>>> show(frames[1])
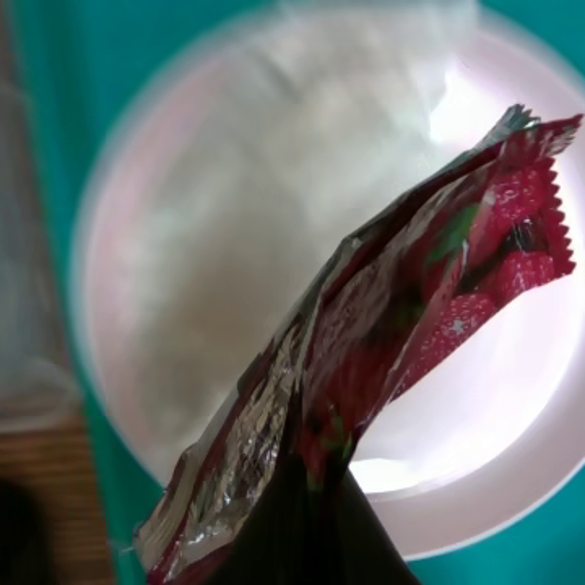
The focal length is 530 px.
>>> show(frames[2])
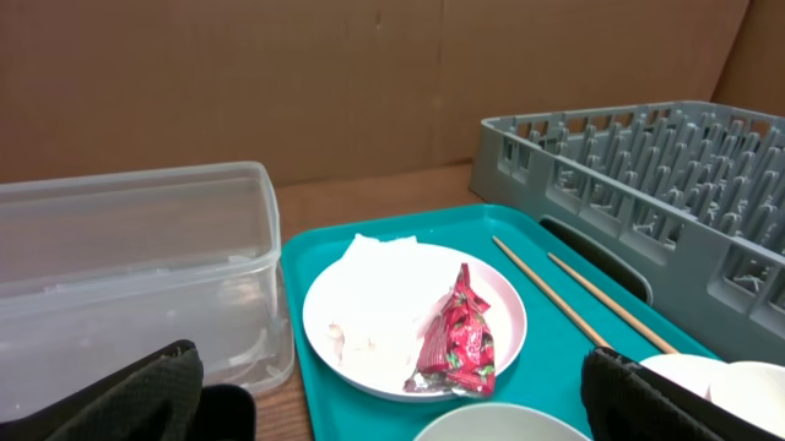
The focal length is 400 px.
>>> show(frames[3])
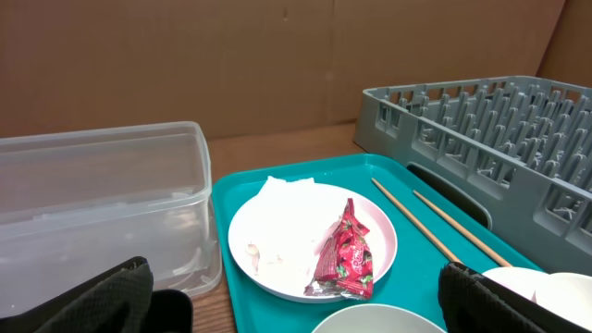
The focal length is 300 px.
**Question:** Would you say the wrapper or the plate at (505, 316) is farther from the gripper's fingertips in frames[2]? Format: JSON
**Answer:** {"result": "plate"}

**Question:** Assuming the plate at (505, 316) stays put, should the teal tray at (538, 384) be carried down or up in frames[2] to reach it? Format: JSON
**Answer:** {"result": "up"}

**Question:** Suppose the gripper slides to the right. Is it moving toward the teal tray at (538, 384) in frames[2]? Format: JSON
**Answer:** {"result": true}

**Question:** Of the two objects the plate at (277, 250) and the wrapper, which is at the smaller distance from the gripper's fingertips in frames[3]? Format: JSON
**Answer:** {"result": "wrapper"}

